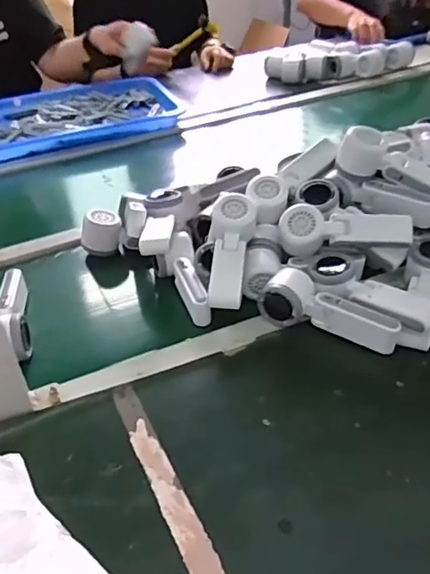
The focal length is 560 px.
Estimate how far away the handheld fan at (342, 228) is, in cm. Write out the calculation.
Opposite edges: (277, 229), (413, 230)
True span ≈ 17.7 cm
Span in the image = √((413 - 277)² + (230 - 229)²) = 136 px
Distance from the camera = focal length · true span / span in the image = 560 · 17.7 / 136 = 72.9 cm
